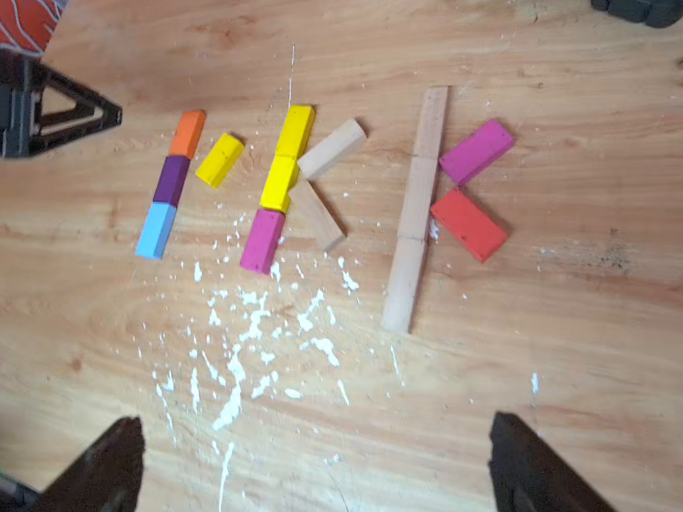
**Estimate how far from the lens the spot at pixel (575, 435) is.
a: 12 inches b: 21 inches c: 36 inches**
a: 12 inches

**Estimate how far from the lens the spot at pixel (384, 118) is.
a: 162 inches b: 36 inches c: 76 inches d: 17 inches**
d: 17 inches

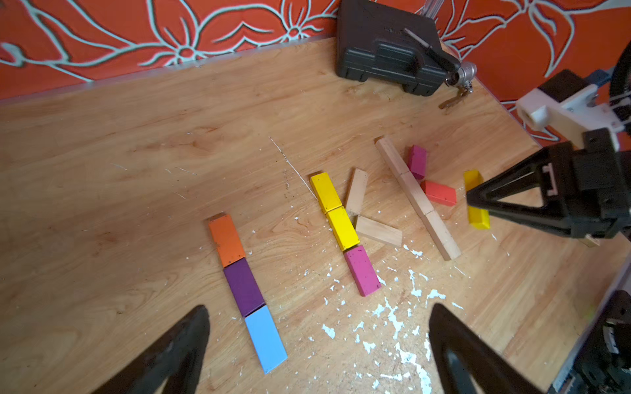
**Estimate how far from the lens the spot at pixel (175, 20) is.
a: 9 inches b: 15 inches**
b: 15 inches

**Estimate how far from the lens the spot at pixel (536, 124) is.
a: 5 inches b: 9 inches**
b: 9 inches

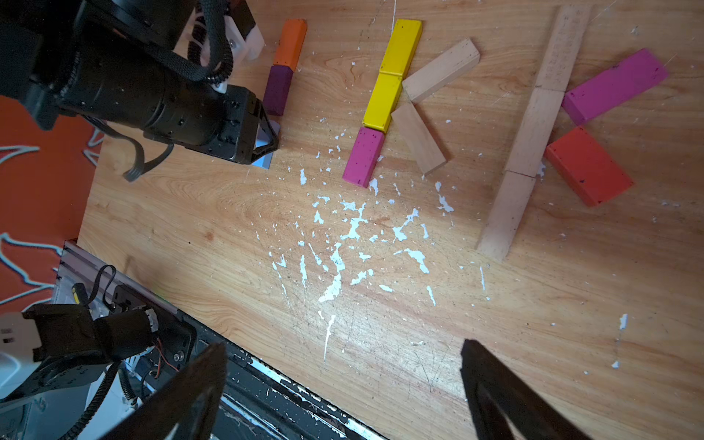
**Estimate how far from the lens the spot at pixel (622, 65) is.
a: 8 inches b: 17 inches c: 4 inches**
a: 8 inches

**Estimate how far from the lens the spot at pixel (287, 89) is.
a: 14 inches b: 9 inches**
a: 14 inches

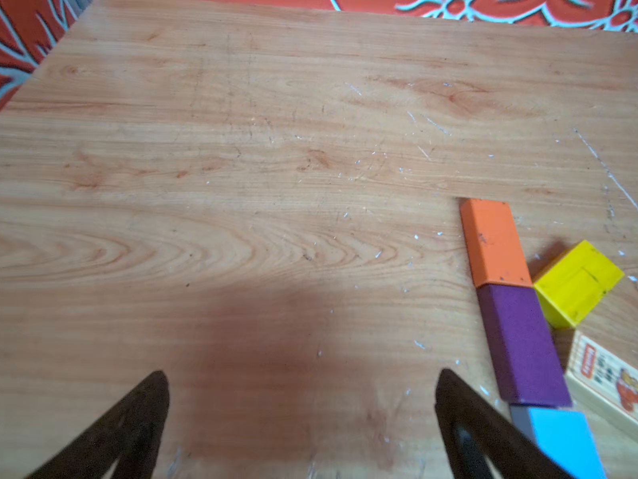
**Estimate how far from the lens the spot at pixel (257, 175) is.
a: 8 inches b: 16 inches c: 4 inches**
a: 8 inches

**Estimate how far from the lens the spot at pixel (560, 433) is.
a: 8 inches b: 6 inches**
b: 6 inches

